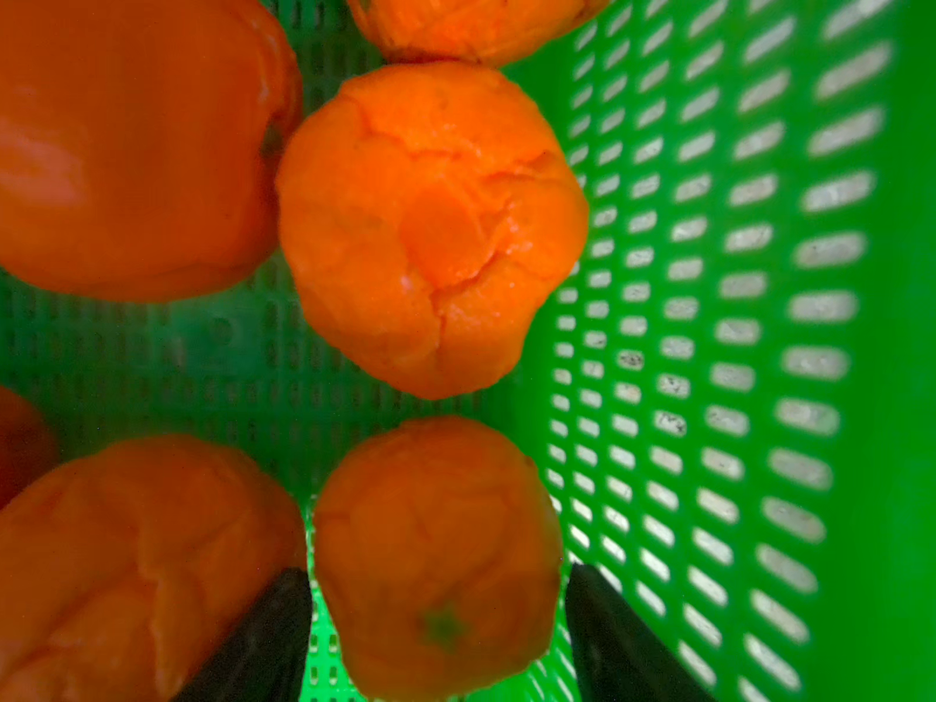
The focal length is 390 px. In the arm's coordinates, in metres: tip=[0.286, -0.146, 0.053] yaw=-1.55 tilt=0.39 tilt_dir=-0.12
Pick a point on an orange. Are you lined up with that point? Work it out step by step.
Orange: at (439, 560)
Where the gripper would land: (438, 576)
Offset right in the picture ≈ 0.000 m
Offset up in the picture ≈ 0.009 m
Picture right, in the arm's axes = (cos(yaw), sin(yaw)) = (cos(-1.55), sin(-1.55)) = (0.021, -1.000)
Picture up, in the arm's axes = (-sin(yaw), cos(yaw)) = (1.000, 0.021)
Move = offset right × picture right + offset up × picture up = 0.000 × (0.021, -1.000) + 0.009 × (1.000, 0.021) = (0.009, 0.000) m
Target = tip + move = (0.286, -0.146) + (0.009, 0.000) = (0.295, -0.146) m
Distance to move = √(0.009² + 0.000²) = 0.009 m
Lined up (within 0.02 m)? 0.009 < 0.02, so yes
